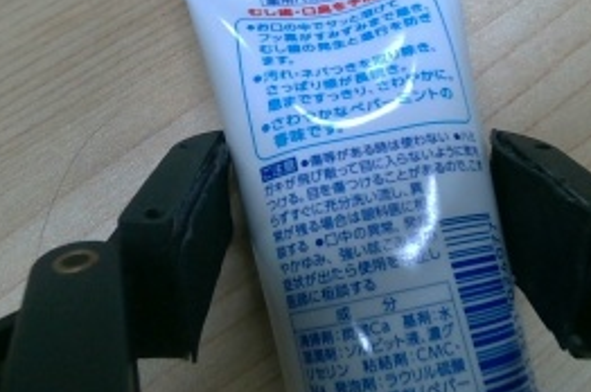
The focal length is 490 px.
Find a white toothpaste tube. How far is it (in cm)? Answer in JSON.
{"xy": [328, 19], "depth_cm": 9.8}
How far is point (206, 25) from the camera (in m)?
0.102
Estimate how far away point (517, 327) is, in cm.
7.6
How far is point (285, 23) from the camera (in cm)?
9.9
